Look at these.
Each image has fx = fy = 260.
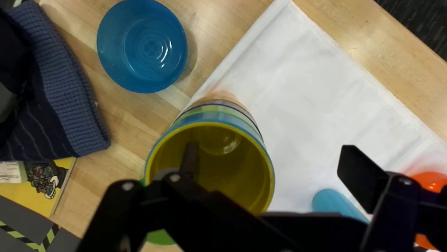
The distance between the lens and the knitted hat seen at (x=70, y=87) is 0.370 m.
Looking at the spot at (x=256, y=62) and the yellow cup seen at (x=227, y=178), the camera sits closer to the yellow cup seen at (x=227, y=178).
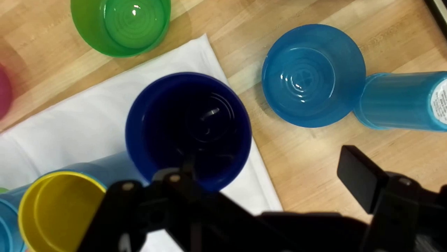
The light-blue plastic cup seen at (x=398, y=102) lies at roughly 0.261 m from the camera.
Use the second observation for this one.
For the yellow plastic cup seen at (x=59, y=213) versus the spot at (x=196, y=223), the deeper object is the yellow plastic cup seen at (x=59, y=213).
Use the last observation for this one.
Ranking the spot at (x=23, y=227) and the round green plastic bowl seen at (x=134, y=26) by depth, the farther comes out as the round green plastic bowl seen at (x=134, y=26).
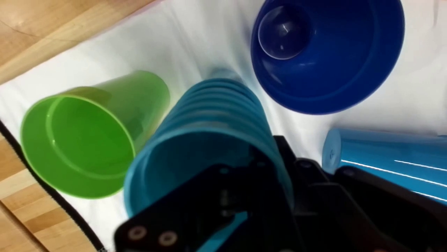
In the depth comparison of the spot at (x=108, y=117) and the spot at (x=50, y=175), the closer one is the spot at (x=50, y=175).
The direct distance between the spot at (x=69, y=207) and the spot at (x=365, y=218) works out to 0.447 m.
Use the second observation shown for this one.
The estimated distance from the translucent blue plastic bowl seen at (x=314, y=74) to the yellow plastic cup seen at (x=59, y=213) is 0.333 m.
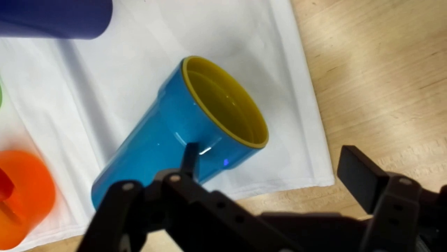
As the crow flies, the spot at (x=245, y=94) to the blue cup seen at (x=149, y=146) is 0.087 m.
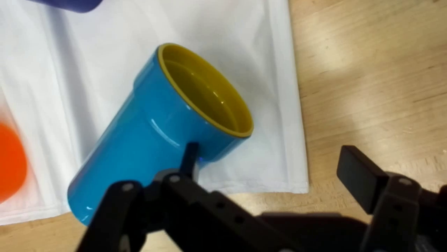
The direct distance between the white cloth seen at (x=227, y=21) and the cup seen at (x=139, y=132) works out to 0.125 m.
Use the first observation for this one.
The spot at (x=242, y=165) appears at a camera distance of 0.258 m.
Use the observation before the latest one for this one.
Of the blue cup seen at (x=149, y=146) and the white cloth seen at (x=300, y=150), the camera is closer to the blue cup.
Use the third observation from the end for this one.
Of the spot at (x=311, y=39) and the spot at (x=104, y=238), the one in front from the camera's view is the spot at (x=311, y=39).
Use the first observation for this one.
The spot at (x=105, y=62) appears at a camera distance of 0.357 m.
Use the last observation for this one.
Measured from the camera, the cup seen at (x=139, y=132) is 0.157 m away.
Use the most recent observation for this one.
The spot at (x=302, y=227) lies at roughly 0.088 m from the camera.
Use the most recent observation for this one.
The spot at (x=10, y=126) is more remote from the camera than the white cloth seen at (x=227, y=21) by 0.085 m.
